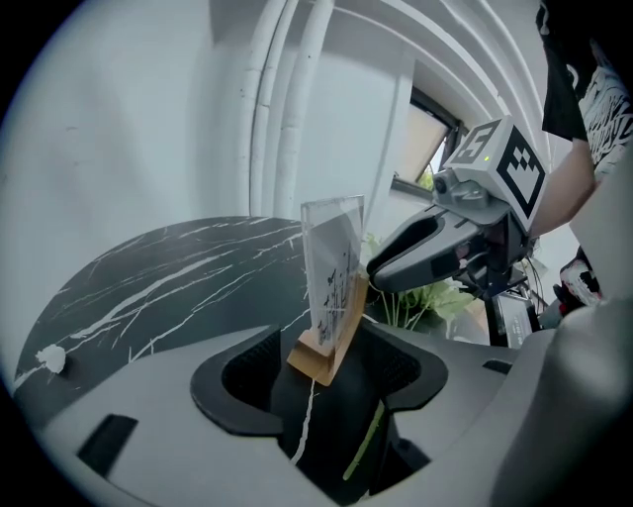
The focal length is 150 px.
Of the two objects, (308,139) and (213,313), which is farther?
(308,139)

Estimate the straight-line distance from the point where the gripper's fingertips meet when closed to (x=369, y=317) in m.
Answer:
0.091

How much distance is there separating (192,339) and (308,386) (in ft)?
0.403

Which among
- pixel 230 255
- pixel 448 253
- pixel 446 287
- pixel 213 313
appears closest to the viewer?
pixel 448 253

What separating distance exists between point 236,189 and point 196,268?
1.396 feet

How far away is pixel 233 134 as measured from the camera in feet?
1.322

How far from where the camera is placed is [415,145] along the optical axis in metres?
1.087

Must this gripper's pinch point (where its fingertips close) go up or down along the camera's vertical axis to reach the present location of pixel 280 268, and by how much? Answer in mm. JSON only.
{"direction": "up", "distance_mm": 28}

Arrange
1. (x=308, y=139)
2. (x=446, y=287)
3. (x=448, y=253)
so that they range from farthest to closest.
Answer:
(x=308, y=139) → (x=446, y=287) → (x=448, y=253)

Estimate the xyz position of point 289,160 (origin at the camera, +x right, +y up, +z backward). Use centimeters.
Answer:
(-10.8, 34.3, -49.7)

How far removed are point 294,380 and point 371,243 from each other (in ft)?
0.714

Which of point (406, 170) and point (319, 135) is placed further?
point (406, 170)

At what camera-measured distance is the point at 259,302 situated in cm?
17.2

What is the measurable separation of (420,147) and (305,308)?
1763 mm

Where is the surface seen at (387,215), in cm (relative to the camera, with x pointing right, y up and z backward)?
(62.9, 34.6, -127.2)

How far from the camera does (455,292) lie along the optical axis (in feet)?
0.545

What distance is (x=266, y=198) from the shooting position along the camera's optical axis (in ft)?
1.895

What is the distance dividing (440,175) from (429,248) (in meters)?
0.084

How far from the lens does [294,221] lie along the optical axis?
426mm

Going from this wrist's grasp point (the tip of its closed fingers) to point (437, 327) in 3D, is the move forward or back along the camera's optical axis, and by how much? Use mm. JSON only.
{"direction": "forward", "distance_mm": 53}

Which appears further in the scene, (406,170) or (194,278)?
(406,170)

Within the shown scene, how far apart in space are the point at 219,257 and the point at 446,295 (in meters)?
0.360

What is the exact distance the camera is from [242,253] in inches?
9.85

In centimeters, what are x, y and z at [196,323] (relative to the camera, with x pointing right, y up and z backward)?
(-13.4, -7.7, -12.8)

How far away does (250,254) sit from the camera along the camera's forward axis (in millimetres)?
253

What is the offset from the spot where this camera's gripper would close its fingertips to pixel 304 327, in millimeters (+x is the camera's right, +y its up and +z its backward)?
(-24, -29, -45)

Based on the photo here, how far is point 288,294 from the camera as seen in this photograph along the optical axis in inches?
7.56
